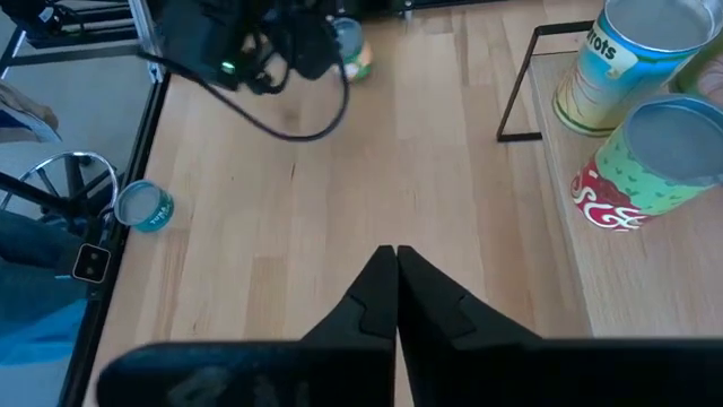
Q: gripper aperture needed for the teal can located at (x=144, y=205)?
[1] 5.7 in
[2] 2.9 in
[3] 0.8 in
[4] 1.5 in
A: 2
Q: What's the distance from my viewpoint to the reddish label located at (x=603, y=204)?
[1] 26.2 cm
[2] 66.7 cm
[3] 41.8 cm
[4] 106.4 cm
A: 1
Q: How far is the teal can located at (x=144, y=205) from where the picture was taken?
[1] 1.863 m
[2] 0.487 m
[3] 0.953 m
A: 2
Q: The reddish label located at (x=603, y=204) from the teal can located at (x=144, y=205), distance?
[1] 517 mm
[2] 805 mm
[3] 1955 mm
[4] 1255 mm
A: 1
